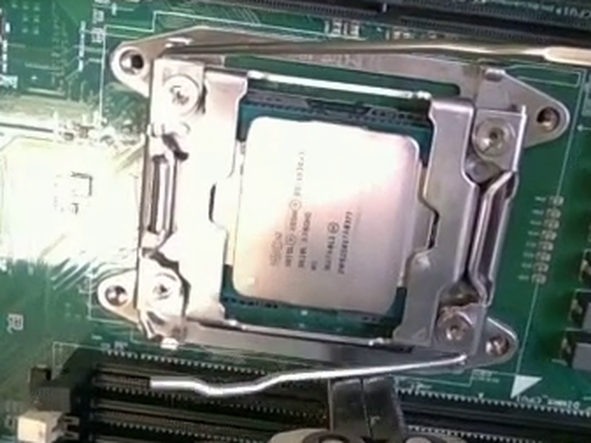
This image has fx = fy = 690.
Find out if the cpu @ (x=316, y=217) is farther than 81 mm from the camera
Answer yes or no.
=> yes
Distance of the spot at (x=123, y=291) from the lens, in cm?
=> 16.9 cm
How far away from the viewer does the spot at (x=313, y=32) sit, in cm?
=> 14.8 cm
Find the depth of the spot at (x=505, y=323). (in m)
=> 0.166 m
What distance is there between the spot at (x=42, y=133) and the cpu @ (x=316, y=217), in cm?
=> 6.6 cm
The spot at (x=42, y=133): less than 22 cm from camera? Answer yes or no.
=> yes
